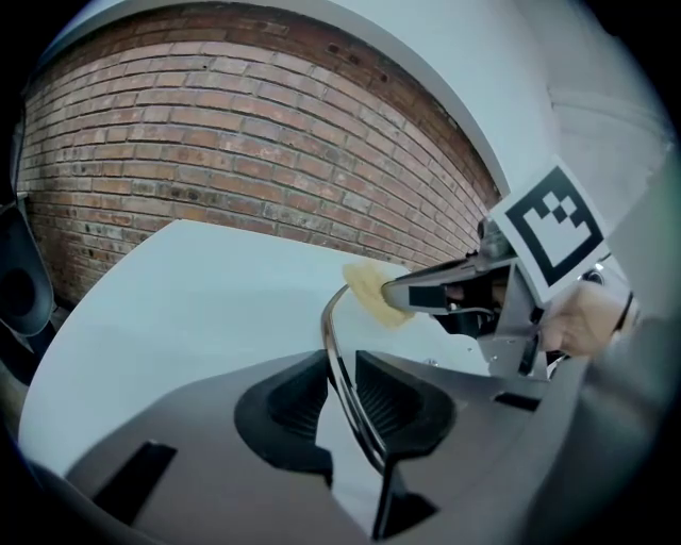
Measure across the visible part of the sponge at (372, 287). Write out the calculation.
Actual size ≈ 8.5 cm
Endpoints: (356, 264), (399, 324)
Size in pixels = √((399 - 356)² + (324 - 264)²) = 74 px
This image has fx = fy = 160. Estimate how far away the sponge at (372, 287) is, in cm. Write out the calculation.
Distance from the camera = focal length × actual size / size in pixels = 160 × 8.5 / 74 = 18.4 cm
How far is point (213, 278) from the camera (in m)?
0.209
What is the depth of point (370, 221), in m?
0.632
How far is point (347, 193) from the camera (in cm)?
53.9
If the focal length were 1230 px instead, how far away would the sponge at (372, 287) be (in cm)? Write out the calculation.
Distance from the camera = focal length × actual size / size in pixels = 1230 × 8.5 / 74 = 141.3 cm
